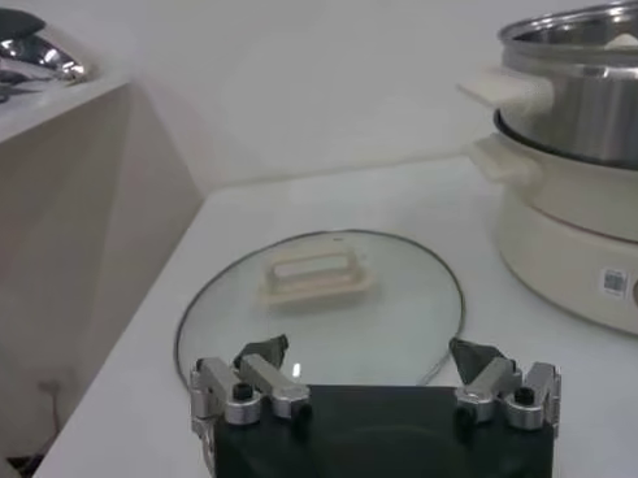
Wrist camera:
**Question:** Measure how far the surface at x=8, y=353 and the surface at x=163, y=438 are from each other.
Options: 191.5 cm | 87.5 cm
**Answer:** 87.5 cm

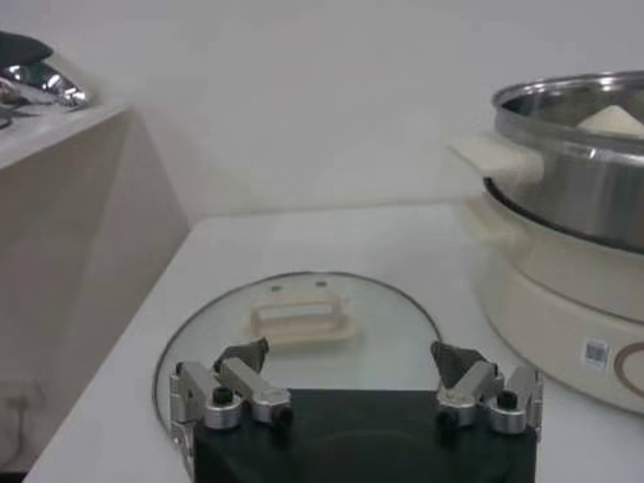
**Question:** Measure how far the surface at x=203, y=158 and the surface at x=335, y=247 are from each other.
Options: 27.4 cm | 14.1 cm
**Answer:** 27.4 cm

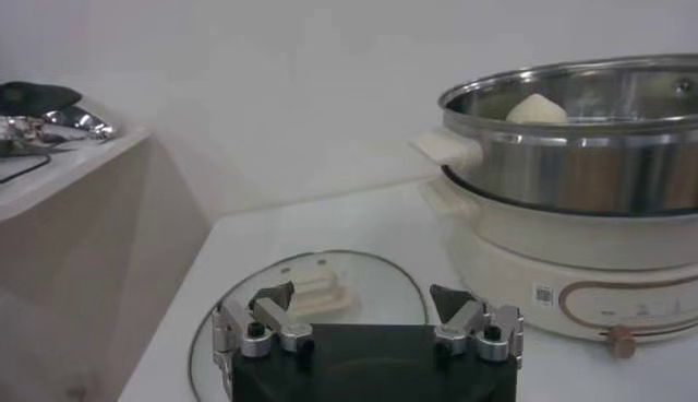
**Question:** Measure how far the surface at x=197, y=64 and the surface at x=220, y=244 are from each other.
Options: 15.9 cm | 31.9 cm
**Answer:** 31.9 cm

